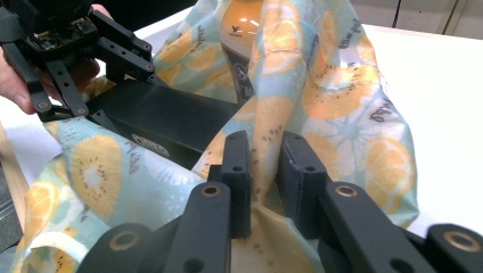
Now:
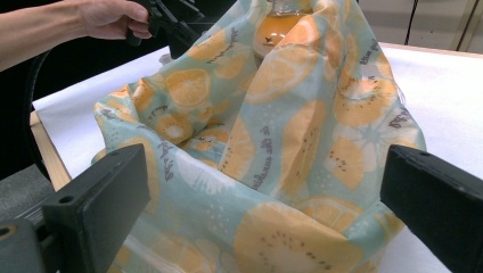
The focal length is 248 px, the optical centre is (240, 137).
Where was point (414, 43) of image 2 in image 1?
[401, 25]
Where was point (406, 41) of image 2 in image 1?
[394, 22]
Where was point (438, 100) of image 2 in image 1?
[422, 88]
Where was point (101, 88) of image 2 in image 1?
hidden
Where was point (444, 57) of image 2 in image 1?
[431, 40]
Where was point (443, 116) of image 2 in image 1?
[427, 105]
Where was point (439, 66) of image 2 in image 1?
[425, 50]
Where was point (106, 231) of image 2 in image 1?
on the gripper
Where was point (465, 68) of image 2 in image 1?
[451, 53]
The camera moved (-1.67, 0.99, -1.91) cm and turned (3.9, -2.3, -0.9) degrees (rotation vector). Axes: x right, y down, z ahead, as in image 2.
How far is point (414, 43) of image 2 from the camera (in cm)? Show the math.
Match in image 1: (401, 25)
Lens distortion: small
With the camera's turn undone = (401, 25) rotated by (-3.9, 2.3, 0.9) degrees = (412, 45)
Shift in x = 412 - 414 = -2 px, too small to triangulate
Depth by eye ≈ 128.0 cm
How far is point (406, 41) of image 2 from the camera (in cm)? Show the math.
Match in image 1: (394, 22)
Lens distortion: small
With the camera's turn undone = (394, 22) rotated by (-3.9, 2.3, 0.9) degrees = (405, 42)
Shift in x = 405 - 406 = -1 px, too small to triangulate
Depth by eye ≈ 129.2 cm
